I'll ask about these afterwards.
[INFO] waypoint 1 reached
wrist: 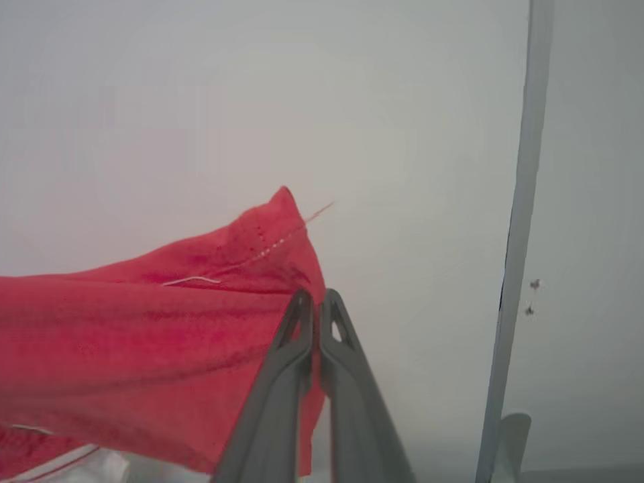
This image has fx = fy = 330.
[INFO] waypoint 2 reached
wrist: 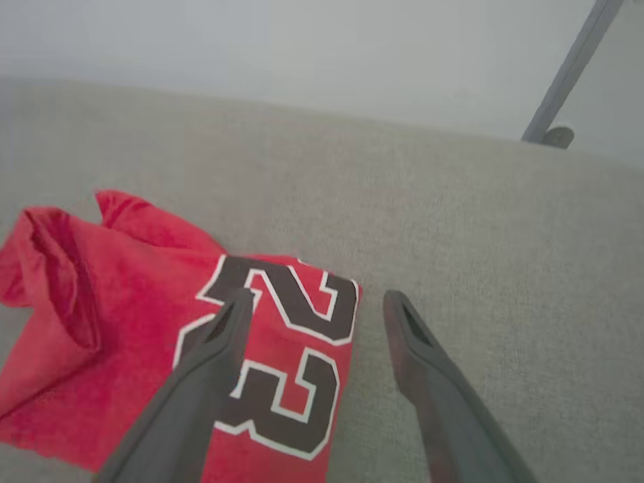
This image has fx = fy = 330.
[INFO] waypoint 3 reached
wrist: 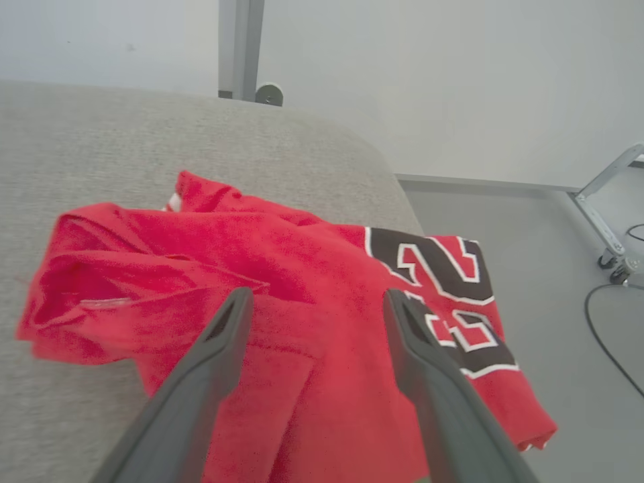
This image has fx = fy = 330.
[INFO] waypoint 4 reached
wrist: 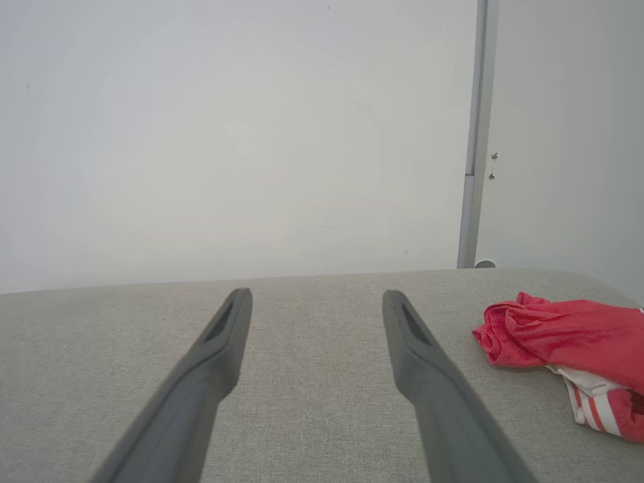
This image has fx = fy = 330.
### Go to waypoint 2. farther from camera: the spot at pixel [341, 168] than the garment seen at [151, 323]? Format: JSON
{"result": true}

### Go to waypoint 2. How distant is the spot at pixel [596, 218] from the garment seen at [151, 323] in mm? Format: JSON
{"result_mm": 338}

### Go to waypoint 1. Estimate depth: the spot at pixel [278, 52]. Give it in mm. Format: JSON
{"result_mm": 337}

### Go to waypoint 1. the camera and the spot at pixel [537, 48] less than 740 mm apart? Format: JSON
{"result": true}

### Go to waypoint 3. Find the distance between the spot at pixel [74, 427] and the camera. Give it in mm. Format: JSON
{"result_mm": 130}

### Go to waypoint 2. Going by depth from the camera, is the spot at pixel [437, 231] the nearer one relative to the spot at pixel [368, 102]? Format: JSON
{"result": true}

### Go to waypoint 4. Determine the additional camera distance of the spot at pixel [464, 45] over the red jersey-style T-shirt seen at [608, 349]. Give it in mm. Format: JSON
{"result_mm": 279}

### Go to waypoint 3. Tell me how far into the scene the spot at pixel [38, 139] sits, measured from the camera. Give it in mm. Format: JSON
{"result_mm": 216}

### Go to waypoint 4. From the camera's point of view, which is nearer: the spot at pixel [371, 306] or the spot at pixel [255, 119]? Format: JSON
{"result": "spot at pixel [371, 306]"}

